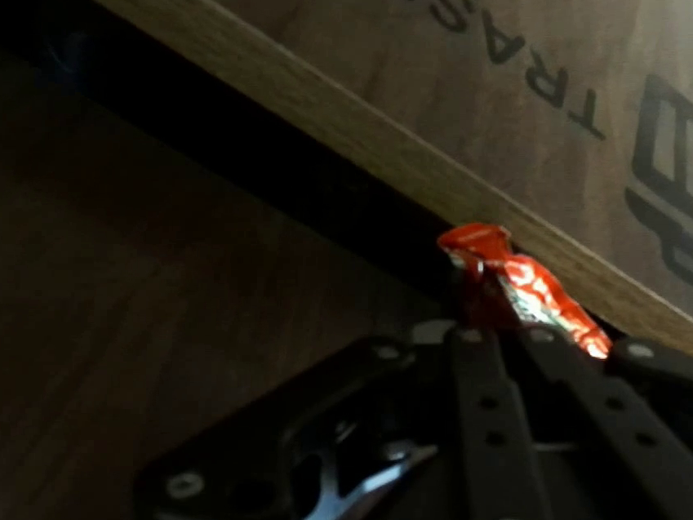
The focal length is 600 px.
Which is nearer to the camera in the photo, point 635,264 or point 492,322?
point 492,322

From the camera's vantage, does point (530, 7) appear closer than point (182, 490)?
No

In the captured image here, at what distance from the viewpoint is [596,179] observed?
166 mm

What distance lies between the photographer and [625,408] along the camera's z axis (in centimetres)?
9.4

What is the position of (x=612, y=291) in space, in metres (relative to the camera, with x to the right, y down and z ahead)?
(0.072, 0.008, 0.161)

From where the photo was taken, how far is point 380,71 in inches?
5.59

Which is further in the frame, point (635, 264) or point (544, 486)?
point (635, 264)

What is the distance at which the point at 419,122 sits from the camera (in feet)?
0.464

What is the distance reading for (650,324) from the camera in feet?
0.549

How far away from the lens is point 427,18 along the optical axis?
157 millimetres

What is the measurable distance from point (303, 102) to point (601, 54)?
11.0cm

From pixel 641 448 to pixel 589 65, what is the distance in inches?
5.42

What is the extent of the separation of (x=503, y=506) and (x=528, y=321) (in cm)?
6.8

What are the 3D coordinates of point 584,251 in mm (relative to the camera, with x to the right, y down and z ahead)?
(61, -2, 153)

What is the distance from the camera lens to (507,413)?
0.308ft

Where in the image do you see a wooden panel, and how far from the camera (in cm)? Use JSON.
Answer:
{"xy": [600, 62], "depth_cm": 18.9}

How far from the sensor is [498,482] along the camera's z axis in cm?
7.7

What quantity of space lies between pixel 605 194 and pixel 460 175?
4.9 centimetres

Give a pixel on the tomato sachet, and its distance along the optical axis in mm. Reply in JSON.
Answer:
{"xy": [544, 282], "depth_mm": 143}
